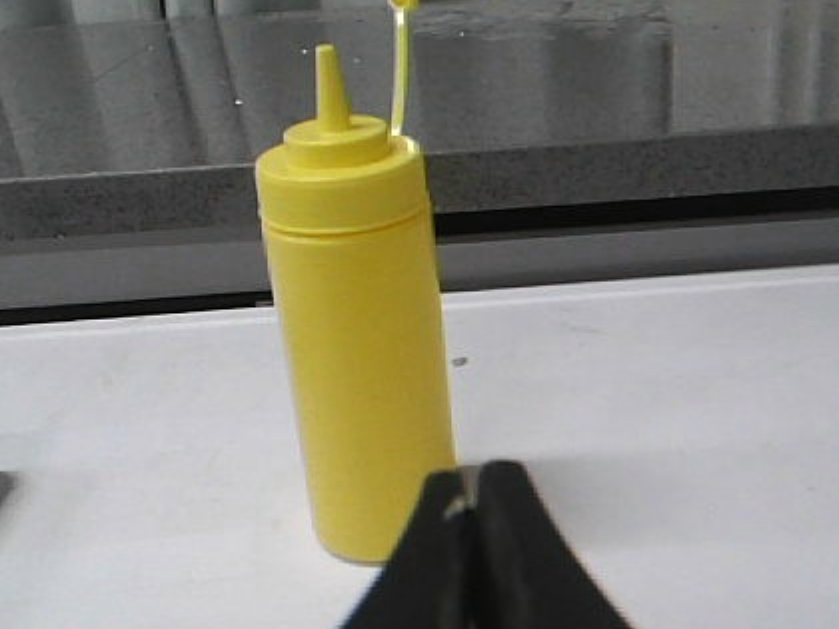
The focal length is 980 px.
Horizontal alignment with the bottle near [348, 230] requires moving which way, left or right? Left, that's it.
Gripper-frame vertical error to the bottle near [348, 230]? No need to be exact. Move 3 centimeters down.
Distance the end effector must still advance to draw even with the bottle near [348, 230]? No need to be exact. Approx. 22 centimeters.
